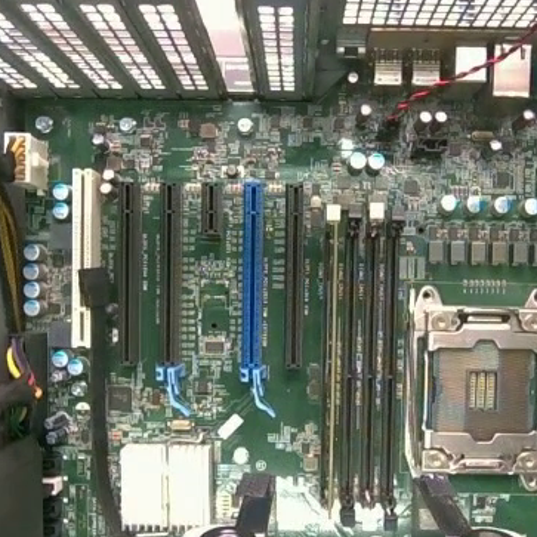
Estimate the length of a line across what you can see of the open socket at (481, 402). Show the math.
Physical size ≈ 8.4 cm
Opposite edges: (479, 474), (484, 307)
Size in the image = sqrt((484 - 479)^2 + (474 - 307)^2) = 167 px
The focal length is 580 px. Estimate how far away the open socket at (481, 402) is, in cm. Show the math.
Distance = focal length * physical size / size in the image = 580 * 8.4 / 167 = 29.2 cm
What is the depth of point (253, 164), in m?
0.291
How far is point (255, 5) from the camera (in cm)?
19.3
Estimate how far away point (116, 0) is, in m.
0.191
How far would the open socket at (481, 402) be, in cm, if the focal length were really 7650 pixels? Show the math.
Distance = focal length * physical size / size in the image = 7650 * 8.4 / 167 = 384.8 cm
